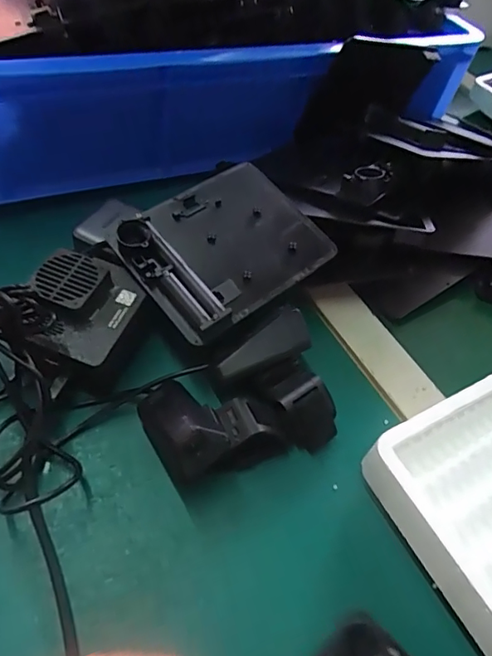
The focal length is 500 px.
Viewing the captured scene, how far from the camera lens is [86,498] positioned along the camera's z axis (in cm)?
30.4

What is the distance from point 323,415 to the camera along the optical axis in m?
0.331

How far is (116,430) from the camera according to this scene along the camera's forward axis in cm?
32.9

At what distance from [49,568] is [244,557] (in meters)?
0.106

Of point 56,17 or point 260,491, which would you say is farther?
point 56,17

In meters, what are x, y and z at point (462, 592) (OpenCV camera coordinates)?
(0.113, 0.137, 0.262)

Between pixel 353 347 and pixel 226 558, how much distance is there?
0.178 m

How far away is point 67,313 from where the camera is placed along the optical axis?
317 mm

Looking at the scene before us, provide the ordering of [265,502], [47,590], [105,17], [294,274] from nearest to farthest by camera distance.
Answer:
[47,590] < [265,502] < [294,274] < [105,17]

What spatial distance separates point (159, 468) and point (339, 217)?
8.92 inches

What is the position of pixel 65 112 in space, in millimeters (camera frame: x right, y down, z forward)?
(-139, -167, 388)

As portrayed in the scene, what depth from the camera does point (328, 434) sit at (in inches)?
13.18

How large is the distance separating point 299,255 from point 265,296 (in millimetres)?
43

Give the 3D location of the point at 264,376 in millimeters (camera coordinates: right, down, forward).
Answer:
(13, 32, 335)

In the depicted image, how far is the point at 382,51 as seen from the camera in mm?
441

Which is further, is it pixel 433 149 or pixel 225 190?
pixel 433 149

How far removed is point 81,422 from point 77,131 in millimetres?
239

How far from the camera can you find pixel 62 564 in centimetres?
28.0

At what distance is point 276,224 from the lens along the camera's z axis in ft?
1.230

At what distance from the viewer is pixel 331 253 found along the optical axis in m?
0.368

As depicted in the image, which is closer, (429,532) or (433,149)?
(429,532)

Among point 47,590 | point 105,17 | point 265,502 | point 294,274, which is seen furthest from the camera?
point 105,17

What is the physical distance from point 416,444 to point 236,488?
4.53 inches
